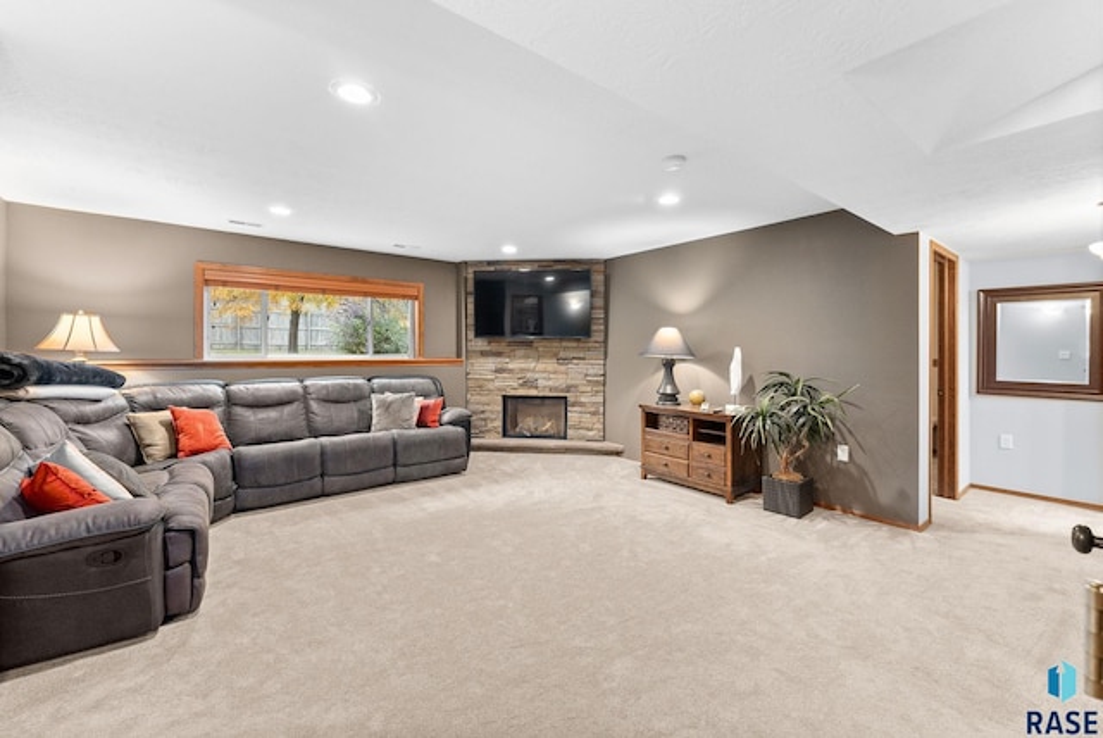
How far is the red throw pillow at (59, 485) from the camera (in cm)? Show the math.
Opposite edges: (25, 506), (101, 491)
Actual span ≈ 33.2 cm
Span in the image = √((101 - 25)² + (506 - 491)²) = 77 px
Focal length ≈ 500 px
Depth = focal length · actual span / span in the image = 500 · 33.2 / 77 = 215.6 cm
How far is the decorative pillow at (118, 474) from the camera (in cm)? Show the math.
Opposite edges: (89, 450), (145, 497)
Actual span ≈ 39.8 cm
Span in the image = √((145 - 89)² + (497 - 450)²) = 73 px
Depth = focal length · actual span / span in the image = 500 · 39.8 / 73 = 272.6 cm
